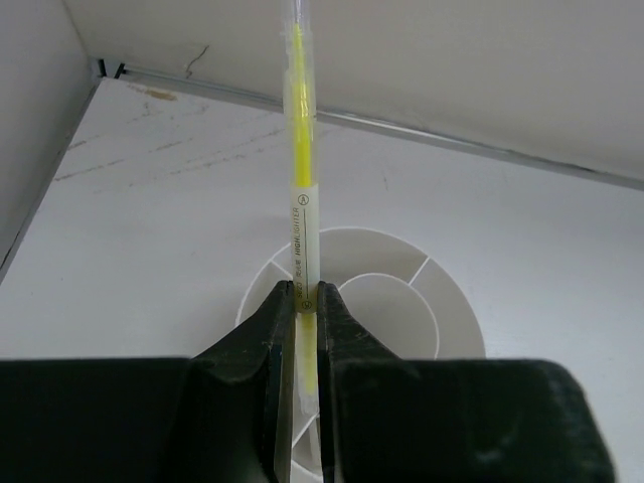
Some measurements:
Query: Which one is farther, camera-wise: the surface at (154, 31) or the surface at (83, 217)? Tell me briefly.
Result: That would be the surface at (154, 31).
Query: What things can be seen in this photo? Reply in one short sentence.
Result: A yellow highlighter held in black gripper fingers, a round white divided container and a pale surface with dark scuff marks are in view.
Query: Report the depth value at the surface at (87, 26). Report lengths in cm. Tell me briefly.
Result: It's 38.2 cm away.
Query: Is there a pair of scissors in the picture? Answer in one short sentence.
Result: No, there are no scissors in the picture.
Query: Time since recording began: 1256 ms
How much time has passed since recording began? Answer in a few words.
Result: 1256 ms
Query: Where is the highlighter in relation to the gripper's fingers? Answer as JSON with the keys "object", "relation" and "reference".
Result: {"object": "highlighter", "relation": "between", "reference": "black gripper fingers"}
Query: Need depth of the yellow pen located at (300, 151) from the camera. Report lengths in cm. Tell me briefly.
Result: I'd estimate 11.7 cm.
